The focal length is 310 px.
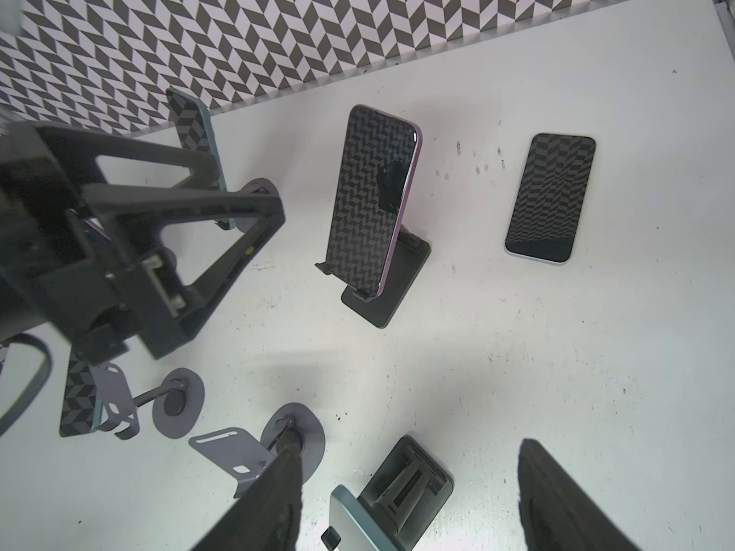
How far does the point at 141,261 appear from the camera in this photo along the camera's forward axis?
0.13m

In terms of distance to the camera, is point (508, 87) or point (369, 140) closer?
point (369, 140)

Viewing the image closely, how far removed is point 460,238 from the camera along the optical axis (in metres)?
0.37

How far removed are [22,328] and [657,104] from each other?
57.2cm

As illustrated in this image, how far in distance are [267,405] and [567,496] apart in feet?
1.25

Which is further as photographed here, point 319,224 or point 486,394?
point 319,224

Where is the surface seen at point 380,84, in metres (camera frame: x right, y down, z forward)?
(0.023, -0.274, 0.483)

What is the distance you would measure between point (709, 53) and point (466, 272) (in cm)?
38.0

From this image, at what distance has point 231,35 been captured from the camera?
1.574 ft

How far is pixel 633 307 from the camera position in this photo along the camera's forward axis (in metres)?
0.30

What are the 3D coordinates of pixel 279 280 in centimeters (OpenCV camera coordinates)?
(-12.0, 0.8, 43.7)

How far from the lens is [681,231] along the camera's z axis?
0.30 metres

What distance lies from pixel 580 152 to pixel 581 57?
0.14m

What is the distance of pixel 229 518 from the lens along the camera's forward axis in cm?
6.5

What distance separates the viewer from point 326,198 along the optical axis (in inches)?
17.87

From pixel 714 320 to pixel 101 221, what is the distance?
46.0cm

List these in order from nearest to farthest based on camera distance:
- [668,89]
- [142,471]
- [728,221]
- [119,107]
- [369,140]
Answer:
[369,140]
[728,221]
[668,89]
[142,471]
[119,107]

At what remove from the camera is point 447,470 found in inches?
12.10

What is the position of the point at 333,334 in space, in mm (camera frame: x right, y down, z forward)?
(-40, 70, 389)

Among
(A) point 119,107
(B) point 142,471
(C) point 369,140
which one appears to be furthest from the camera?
(A) point 119,107

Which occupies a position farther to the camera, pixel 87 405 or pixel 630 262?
pixel 87 405

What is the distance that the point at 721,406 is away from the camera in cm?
25.3

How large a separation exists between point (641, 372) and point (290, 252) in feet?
1.39
